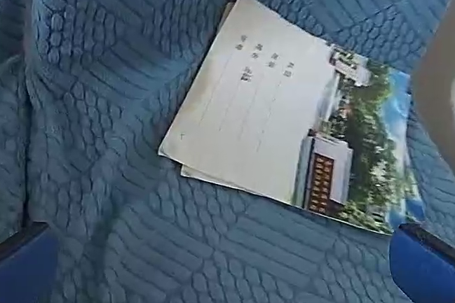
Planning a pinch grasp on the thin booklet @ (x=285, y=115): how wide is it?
approx. 0.203 m
